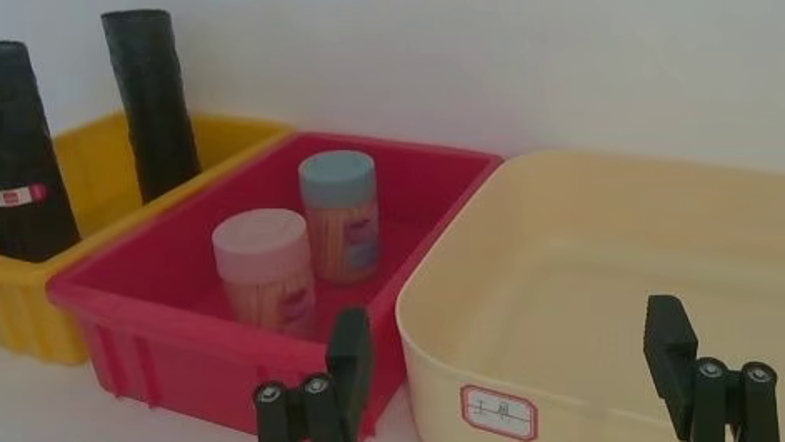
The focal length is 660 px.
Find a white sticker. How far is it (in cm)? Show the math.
Pixel: (500, 414)
Opposite edges: (462, 404), (538, 423)
Size in pixels = sqrt((538 - 462)**2 + (423 - 404)**2) = 78 px
Physical size ~ 3.1 cm
Depth = focal length * physical size / size in pixels = 660 * 3.1 / 78 = 26.2 cm
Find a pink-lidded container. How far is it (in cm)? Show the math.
Pixel: (262, 244)
Opposite edges: (222, 280), (310, 269)
Size in pixels = sqrt((310 - 222)**2 + (280 - 269)**2) = 89 px
Physical size ~ 4.5 cm
Depth = focal length * physical size / size in pixels = 660 * 4.5 / 89 = 33.4 cm
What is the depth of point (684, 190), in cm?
45.4
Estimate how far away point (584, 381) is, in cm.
37.5
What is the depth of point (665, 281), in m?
0.452
